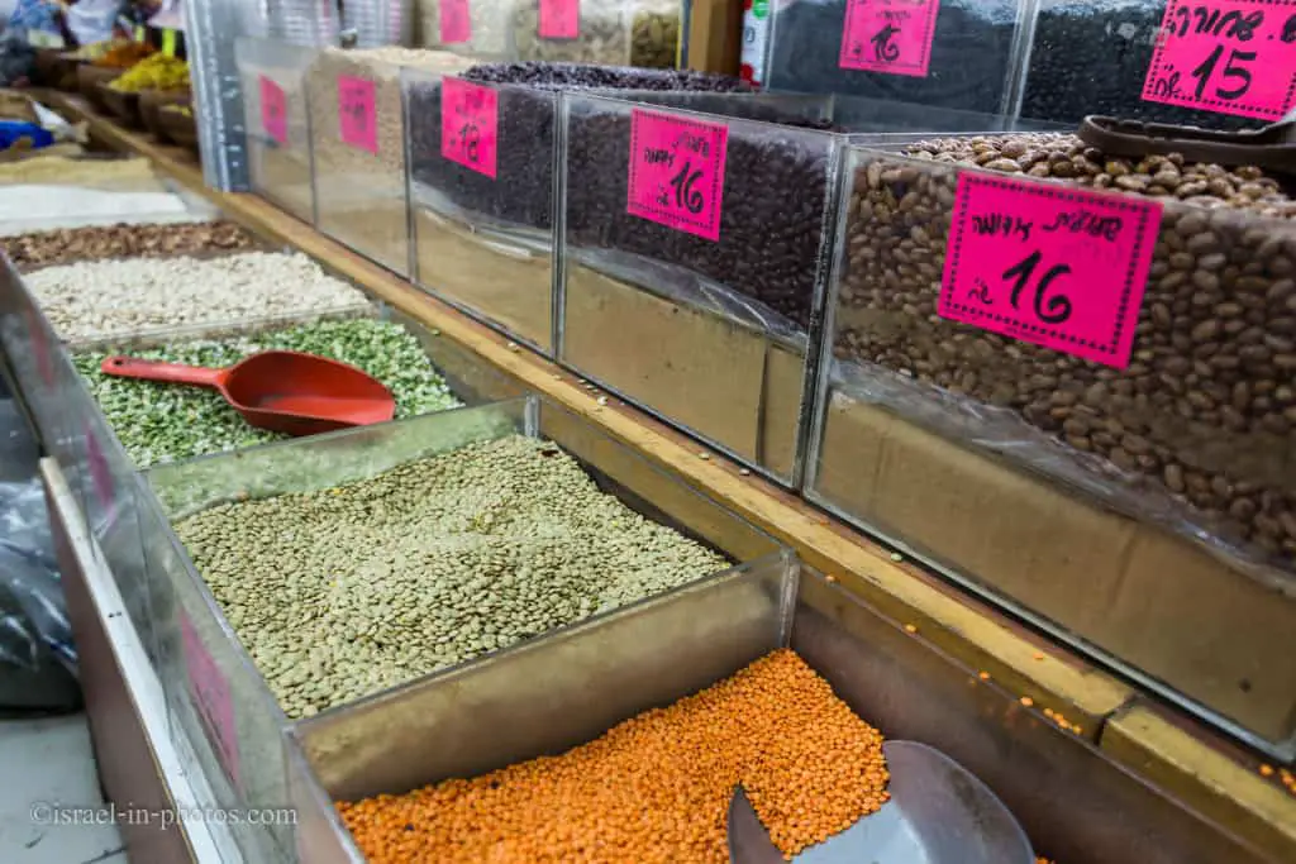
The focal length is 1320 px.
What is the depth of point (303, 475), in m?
1.061
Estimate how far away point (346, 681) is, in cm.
82.5
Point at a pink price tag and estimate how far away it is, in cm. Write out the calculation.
Location: (1048, 265)
Edge pixels: (951, 238), (1142, 290)
Apparent size = sqrt((1142 - 951)**2 + (290 - 238)**2) = 198 px
Physical size ~ 11.3 cm
Depth = focal length * physical size / apparent size = 1320 * 11.3 / 198 = 75.3 cm
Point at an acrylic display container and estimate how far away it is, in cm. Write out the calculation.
Location: (699, 280)
Edge pixels: (656, 109), (753, 467)
Apparent size = sqrt((753 - 656)**2 + (467 - 109)**2) = 371 px
Physical size ~ 27.8 cm
Depth = focal length * physical size / apparent size = 1320 * 27.8 / 371 = 98.9 cm
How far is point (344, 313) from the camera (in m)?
1.394
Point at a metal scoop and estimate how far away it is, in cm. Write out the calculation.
Location: (279, 390)
Edge pixels: (100, 364), (395, 409)
Apparent size = sqrt((395 - 100)**2 + (409 - 364)**2) = 298 px
Physical size ~ 27.3 cm
Depth = focal length * physical size / apparent size = 1320 * 27.3 / 298 = 120.9 cm
